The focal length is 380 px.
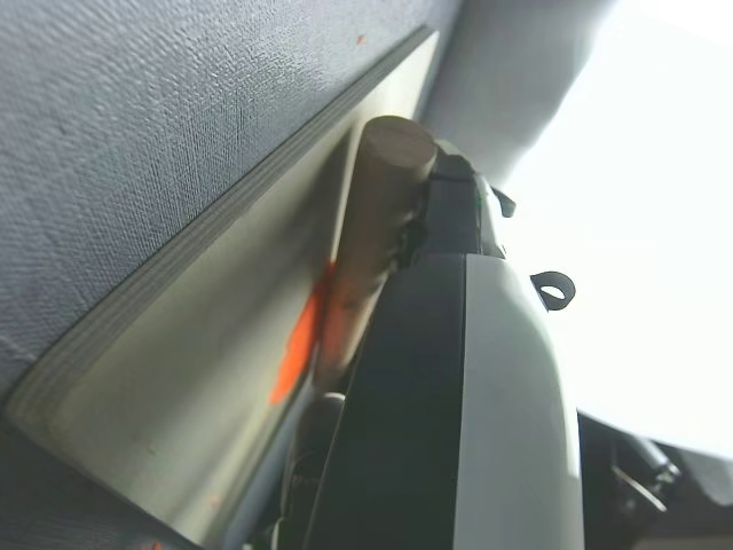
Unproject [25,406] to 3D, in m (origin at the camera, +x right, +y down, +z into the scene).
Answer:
(-0.056, 0.017, 0.057)

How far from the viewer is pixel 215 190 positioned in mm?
86

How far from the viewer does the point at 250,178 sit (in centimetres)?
9.6

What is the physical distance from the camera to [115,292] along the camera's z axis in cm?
6.8

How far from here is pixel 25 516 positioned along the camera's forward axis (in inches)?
2.77

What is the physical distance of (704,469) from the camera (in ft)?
1.395

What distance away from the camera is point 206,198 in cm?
8.4

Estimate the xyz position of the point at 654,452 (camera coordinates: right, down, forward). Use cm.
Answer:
(30.2, 18.4, 43.1)

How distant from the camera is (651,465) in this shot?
1.390 ft

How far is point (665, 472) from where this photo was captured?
0.418 metres

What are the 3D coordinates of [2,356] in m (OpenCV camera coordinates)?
(-0.056, 0.009, 0.053)

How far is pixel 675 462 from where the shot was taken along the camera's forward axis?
1.416 ft
